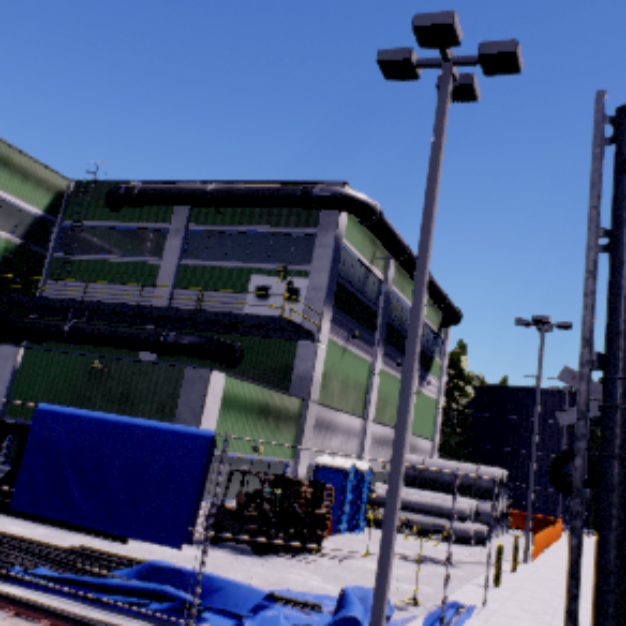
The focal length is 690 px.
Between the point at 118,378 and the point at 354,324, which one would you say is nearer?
the point at 118,378

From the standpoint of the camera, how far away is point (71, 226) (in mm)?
36100

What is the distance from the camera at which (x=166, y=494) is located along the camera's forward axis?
12180 millimetres

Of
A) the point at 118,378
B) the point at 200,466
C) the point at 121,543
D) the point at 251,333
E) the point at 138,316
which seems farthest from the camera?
the point at 138,316

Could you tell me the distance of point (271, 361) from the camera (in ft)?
100

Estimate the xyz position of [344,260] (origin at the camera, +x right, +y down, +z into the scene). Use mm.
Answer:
(1569, -2666, 32509)

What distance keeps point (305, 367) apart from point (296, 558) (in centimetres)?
981

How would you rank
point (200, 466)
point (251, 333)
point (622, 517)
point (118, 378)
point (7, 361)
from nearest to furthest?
point (622, 517) → point (200, 466) → point (118, 378) → point (7, 361) → point (251, 333)

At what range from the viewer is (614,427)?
9351 mm

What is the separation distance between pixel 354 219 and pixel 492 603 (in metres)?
19.5

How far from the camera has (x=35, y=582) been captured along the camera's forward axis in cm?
1306

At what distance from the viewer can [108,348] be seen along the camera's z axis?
34082mm

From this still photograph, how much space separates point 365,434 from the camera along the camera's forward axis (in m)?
36.2

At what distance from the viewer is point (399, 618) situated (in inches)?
599

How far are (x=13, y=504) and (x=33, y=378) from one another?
12394 mm

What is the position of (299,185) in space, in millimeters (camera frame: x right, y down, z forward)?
(-575, -6194, 32126)

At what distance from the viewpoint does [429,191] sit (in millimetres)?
10987

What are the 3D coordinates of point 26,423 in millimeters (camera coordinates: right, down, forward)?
(-9827, 3663, 24639)

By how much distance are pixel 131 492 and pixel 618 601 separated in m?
7.92

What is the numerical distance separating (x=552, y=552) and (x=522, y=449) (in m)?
32.7

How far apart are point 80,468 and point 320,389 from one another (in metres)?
18.3

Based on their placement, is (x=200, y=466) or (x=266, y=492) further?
(x=266, y=492)

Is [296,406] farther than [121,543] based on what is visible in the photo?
Yes
